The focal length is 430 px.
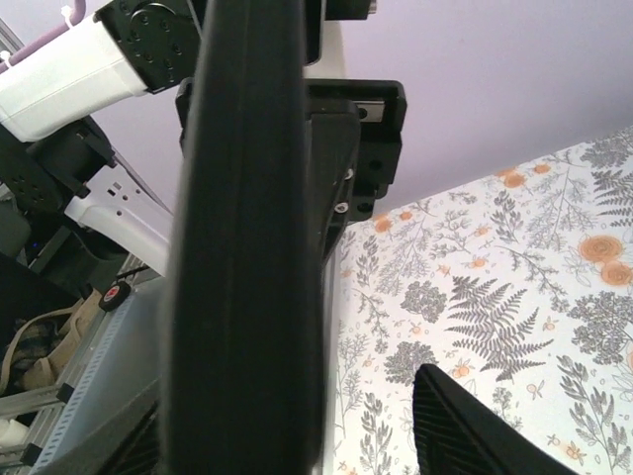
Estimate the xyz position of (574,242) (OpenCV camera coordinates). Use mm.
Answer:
(303, 7, 510)

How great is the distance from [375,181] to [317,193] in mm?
69

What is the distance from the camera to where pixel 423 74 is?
63.2 cm

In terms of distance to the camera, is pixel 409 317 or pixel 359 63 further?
pixel 359 63

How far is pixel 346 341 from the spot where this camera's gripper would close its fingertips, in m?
0.483

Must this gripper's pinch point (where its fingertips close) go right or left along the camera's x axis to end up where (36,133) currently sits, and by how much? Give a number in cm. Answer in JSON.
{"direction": "left", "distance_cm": 24.5}

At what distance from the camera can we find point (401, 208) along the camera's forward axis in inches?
28.12

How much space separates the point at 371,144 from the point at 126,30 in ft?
0.566

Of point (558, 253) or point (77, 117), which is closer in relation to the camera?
point (77, 117)

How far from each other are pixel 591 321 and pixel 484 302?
0.109 meters

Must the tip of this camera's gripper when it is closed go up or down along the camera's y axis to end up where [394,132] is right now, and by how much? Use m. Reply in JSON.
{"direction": "up", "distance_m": 0.086}

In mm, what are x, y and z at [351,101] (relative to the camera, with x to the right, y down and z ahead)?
(16, -63, 197)

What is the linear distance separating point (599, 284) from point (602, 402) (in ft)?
0.436

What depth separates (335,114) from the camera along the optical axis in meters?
0.173

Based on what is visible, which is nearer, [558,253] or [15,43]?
[558,253]

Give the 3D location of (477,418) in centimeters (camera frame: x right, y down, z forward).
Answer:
(2.6, 2.9, 6.8)

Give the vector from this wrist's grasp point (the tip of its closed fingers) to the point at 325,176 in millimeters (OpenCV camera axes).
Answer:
(6, -58, 67)

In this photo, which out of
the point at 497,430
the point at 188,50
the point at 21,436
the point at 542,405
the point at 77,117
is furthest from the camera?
the point at 21,436

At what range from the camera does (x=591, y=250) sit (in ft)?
1.611

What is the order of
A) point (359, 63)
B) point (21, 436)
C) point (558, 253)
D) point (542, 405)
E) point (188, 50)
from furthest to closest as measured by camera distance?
point (21, 436), point (359, 63), point (558, 253), point (542, 405), point (188, 50)

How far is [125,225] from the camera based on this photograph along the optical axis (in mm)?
431

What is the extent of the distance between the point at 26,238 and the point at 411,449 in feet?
6.702

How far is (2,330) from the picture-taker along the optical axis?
1.230 m

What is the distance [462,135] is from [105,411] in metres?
0.745

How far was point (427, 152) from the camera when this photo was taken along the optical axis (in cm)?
71.2

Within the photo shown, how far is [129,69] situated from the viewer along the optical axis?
283 millimetres

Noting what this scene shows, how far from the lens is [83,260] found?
2.934 m
